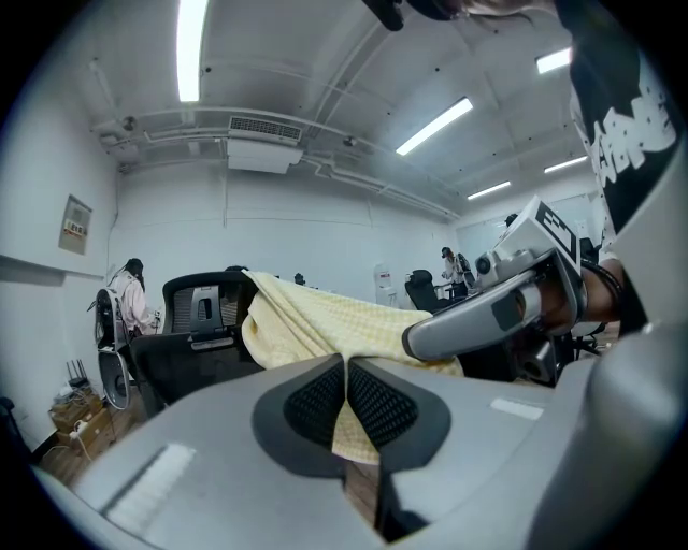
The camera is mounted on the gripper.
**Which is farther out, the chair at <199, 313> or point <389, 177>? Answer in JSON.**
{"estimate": "point <389, 177>"}

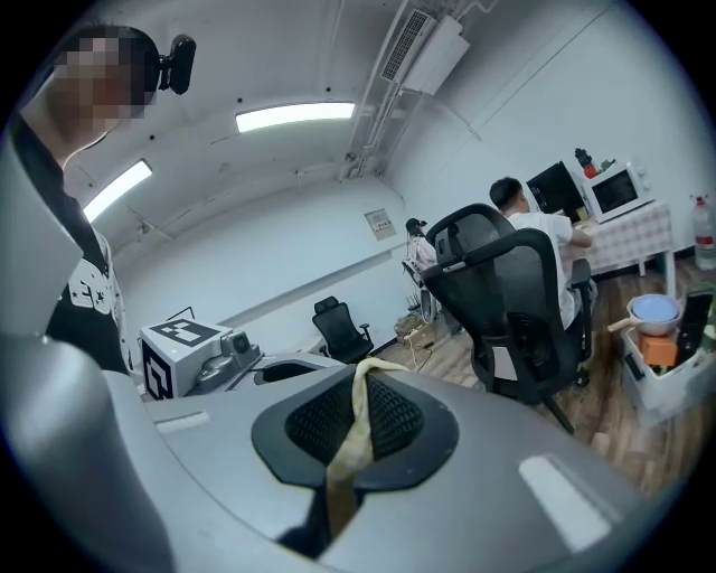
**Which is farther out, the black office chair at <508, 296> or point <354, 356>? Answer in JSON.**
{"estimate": "point <354, 356>"}

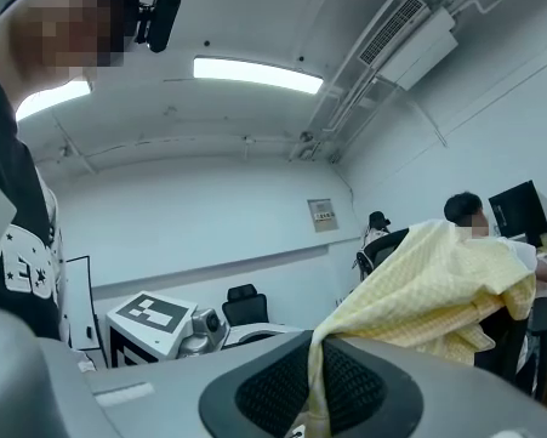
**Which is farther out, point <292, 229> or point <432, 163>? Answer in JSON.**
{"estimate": "point <292, 229>"}

